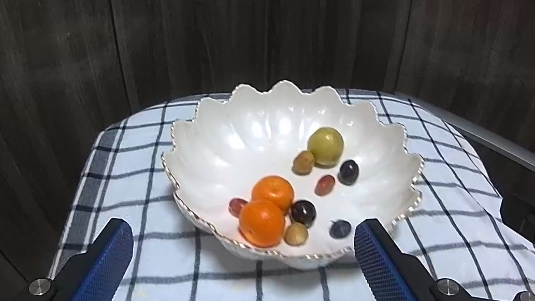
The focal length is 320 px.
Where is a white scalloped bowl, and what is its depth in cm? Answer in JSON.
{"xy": [245, 138], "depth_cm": 42.5}
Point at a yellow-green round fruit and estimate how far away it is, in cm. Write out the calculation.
Position in the image: (326, 142)
Edge pixels: (317, 129), (336, 163)
Size in the image = sqrt((336 - 317)^2 + (163 - 129)^2) = 39 px
Actual size: about 4.8 cm
Distance from the camera = focal length * actual size / size in the image = 320 * 4.8 / 39 = 39.4 cm
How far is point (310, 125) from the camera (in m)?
0.434
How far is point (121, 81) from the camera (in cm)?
58.1
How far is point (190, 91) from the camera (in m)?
0.733
